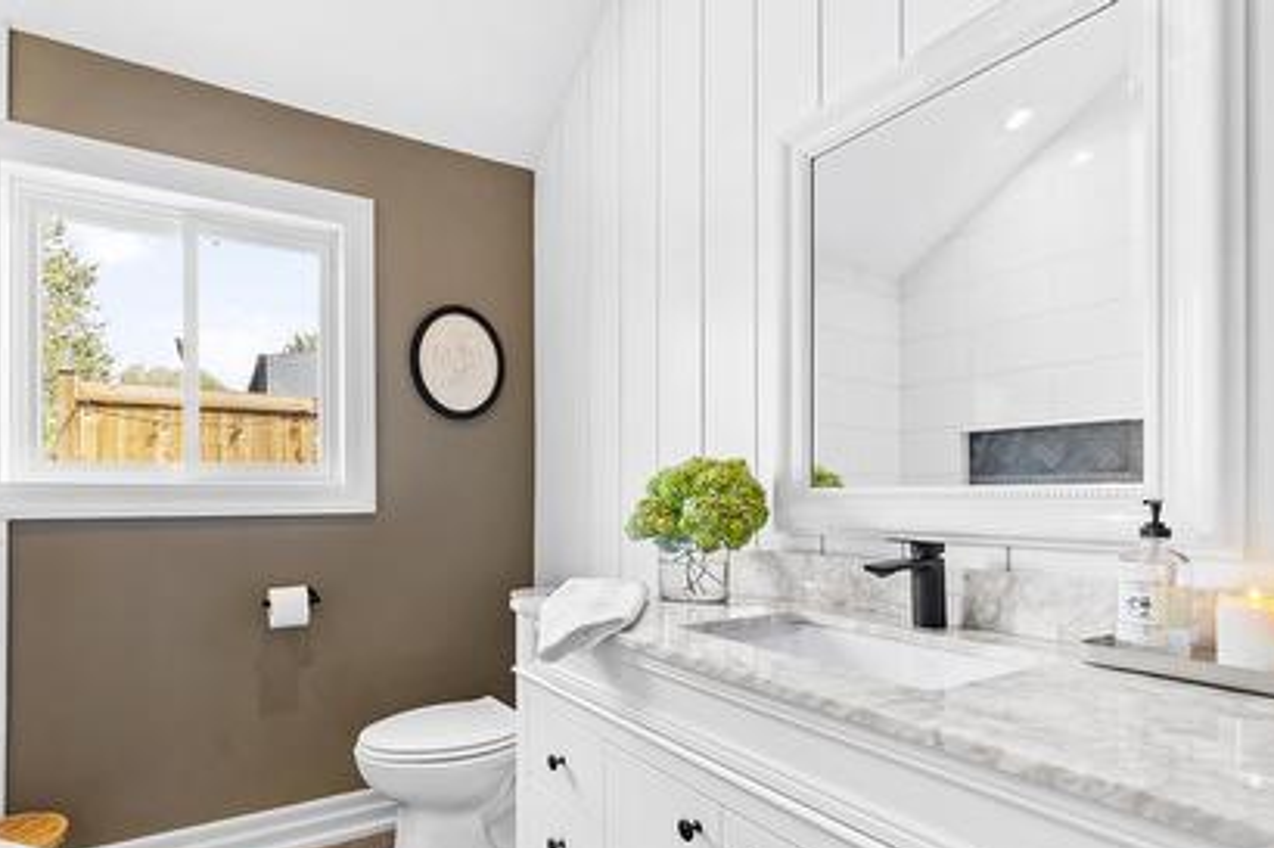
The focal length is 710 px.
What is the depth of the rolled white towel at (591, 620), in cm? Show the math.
Endpoints: (534, 634), (647, 587)
Physical span ≈ 21.7 cm
Span in pixels = √((647 - 534)² + (634 - 587)²) = 122 px
Distance from the camera = focal length · physical span / span in pixels = 710 · 21.7 / 122 = 126.3 cm
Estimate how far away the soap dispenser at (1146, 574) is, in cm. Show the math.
Endpoints: (1157, 498), (1149, 647)
Physical span ≈ 19.1 cm
Span in pixels = √((1157 - 1149)² + (647 - 498)²) = 149 px
Distance from the camera = focal length · physical span / span in pixels = 710 · 19.1 / 149 = 91.0 cm
